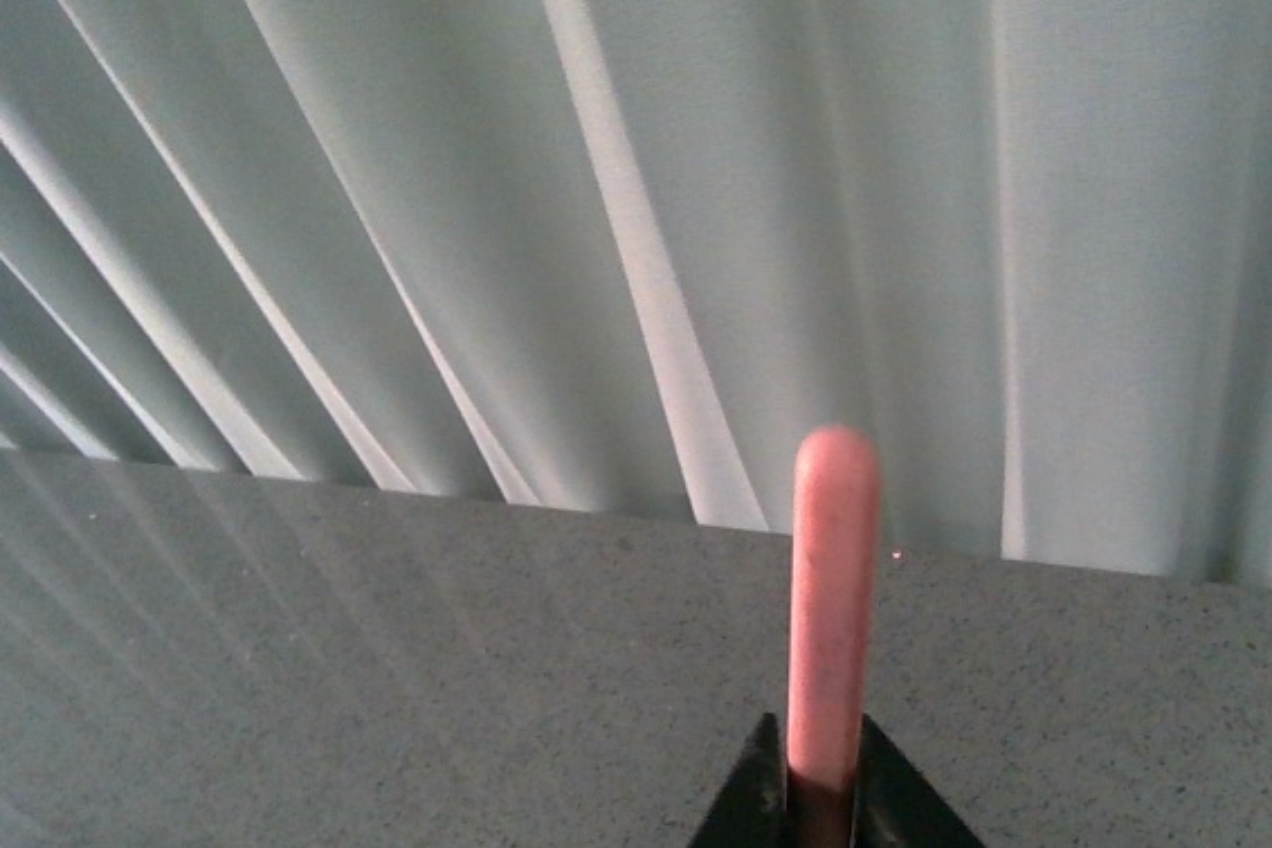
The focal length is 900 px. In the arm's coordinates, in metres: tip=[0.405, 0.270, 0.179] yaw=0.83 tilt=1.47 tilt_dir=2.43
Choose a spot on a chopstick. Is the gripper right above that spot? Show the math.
Chopstick: at (828, 590)
Where the gripper would land: below the picture
Offset right in the picture ≈ 0.009 m
Offset up in the picture ≈ -0.004 m
Picture right, in the arm's axes = (cos(yaw), sin(yaw)) = (cos(0.83), sin(0.83)) = (0.675, 0.738)
Picture up, in the arm's axes = (-sin(yaw), cos(yaw)) = (-0.738, 0.675)
Move = offset right * picture right + offset up * picture up = 0.009 * (0.675, 0.738) + (-0.004) * (-0.738, 0.675) = (0.009, 0.004) m
Target = tip + move = (0.405, 0.270) + (0.009, 0.004) = (0.414, 0.274) m
Distance to move = sqrt(0.009^2 + 0.004^2) = 0.010 m
Lined up (within 0.02 m)? 0.010 < 0.02, so yes
